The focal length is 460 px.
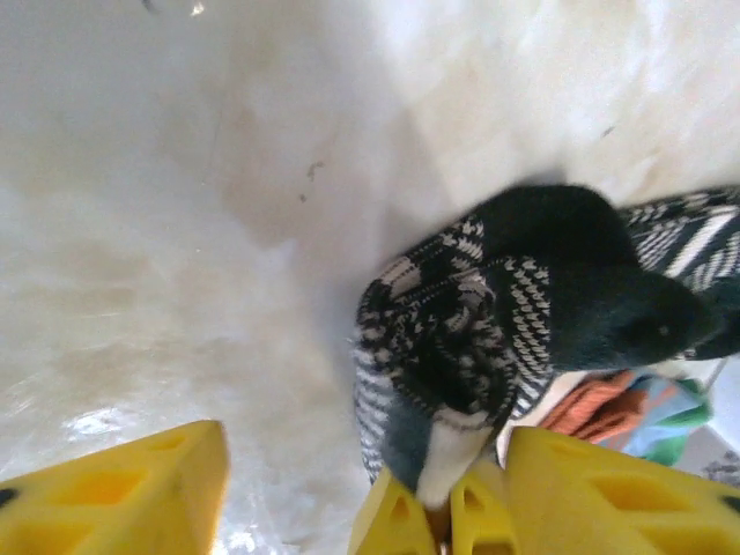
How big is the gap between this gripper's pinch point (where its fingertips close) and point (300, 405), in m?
0.042

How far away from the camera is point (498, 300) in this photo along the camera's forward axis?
11.6 cm

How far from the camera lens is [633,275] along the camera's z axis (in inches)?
4.56

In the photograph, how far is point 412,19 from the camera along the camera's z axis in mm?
73

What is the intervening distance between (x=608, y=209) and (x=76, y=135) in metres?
0.118

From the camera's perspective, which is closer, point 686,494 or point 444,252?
point 686,494

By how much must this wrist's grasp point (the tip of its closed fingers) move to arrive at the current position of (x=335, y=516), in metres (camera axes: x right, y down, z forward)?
(-0.013, 0.071, 0.108)

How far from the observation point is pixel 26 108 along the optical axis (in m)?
0.058

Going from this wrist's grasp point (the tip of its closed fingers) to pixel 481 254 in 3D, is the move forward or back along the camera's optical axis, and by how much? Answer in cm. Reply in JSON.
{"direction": "forward", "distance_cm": 2.0}

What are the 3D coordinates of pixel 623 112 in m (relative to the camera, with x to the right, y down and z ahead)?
(0.065, -0.042, 0.113)

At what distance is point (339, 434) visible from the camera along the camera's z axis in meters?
0.154

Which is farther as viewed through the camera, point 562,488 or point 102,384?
point 102,384

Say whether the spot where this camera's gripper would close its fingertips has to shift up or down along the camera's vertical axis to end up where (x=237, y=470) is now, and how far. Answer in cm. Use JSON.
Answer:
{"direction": "down", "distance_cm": 2.4}

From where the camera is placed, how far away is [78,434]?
0.099 meters

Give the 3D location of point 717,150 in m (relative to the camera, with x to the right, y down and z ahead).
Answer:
(0.116, -0.043, 0.147)

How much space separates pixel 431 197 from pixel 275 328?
0.047 m

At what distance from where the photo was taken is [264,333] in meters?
0.105

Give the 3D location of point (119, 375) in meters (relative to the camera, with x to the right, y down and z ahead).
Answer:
(-0.050, 0.019, 0.094)

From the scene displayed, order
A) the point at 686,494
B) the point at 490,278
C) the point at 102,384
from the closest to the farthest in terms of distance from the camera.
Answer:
the point at 686,494 → the point at 102,384 → the point at 490,278

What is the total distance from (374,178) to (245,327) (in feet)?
0.142

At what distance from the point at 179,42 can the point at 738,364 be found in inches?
18.03

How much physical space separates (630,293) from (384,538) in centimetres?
8.8

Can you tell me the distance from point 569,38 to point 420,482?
0.342ft

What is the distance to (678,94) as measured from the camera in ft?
0.388

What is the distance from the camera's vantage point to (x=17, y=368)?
0.082 m

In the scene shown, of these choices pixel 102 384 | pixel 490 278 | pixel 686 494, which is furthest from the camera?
pixel 490 278

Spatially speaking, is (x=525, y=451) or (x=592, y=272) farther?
(x=592, y=272)
